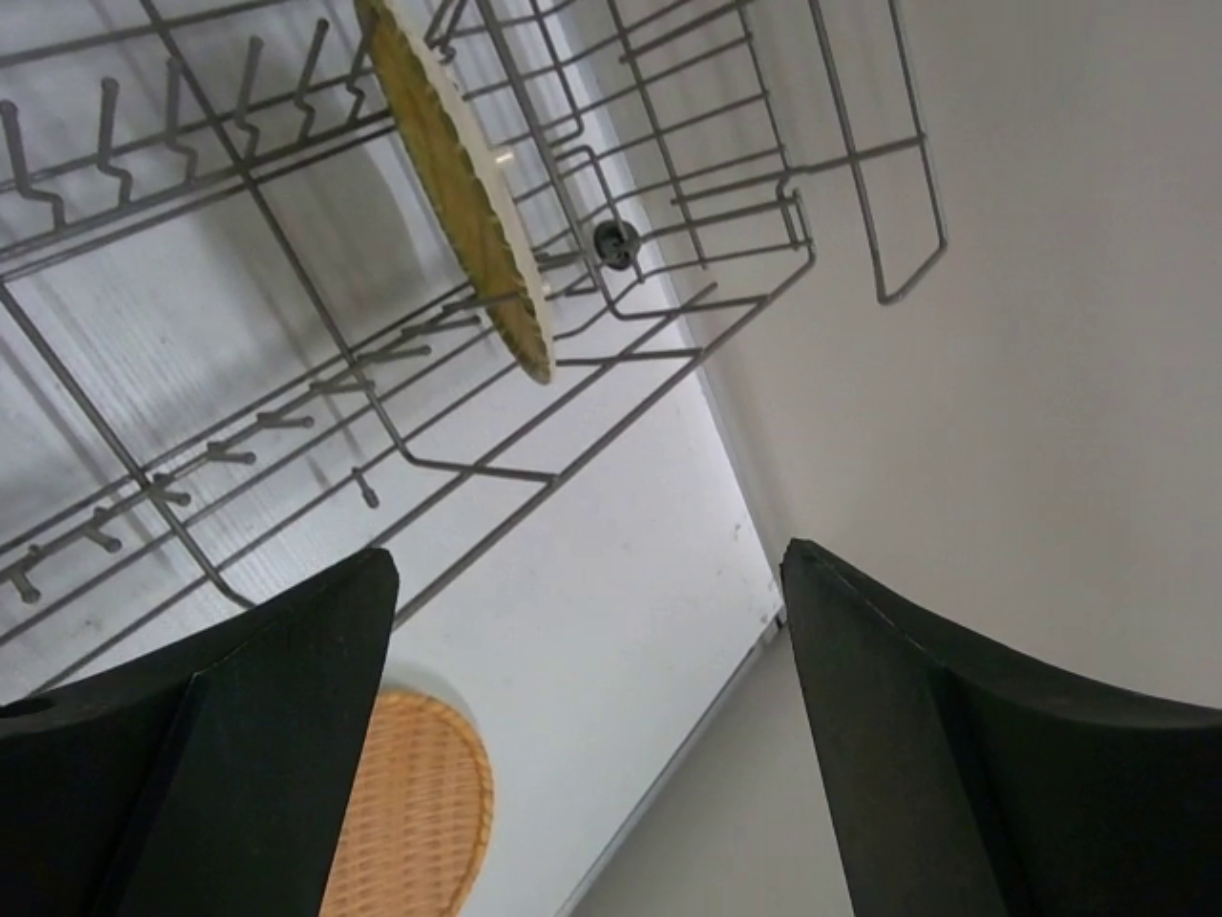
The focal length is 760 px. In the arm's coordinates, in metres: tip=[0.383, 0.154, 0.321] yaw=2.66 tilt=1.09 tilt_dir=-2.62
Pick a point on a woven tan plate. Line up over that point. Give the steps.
Woven tan plate: pixel (417, 822)
Going straight down, the gripper lands at: (168, 499)
Error right in the picture: about 0.128 m
Error up in the picture: about -0.202 m
Picture right, in the arm's axes = (cos(yaw), sin(yaw)) = (cos(2.66), sin(2.66)) = (-0.886, 0.463)
Picture up, in the arm's axes = (-sin(yaw), cos(yaw)) = (-0.463, -0.886)
Move = error right * picture right + error up * picture up = 0.128 * (-0.886, 0.463) + (-0.202) * (-0.463, -0.886) = (-0.020, 0.238) m
New position = tip + move = (0.383, 0.154) + (-0.020, 0.238) = (0.363, 0.392) m
Distance to move = sqrt((-0.020)^2 + 0.238^2) = 0.239 m
Lined up before the move (within 0.02 m)? 0.239 >= 0.02, so no
